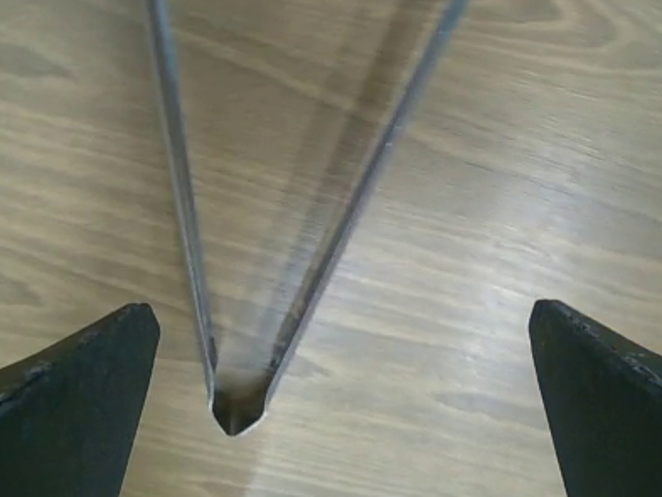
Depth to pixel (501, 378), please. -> Around 290 mm
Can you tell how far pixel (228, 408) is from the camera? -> Around 294 mm
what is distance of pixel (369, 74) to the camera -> Around 248 mm
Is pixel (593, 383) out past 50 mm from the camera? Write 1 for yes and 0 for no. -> 1
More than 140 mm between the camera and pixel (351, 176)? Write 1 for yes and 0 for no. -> 1
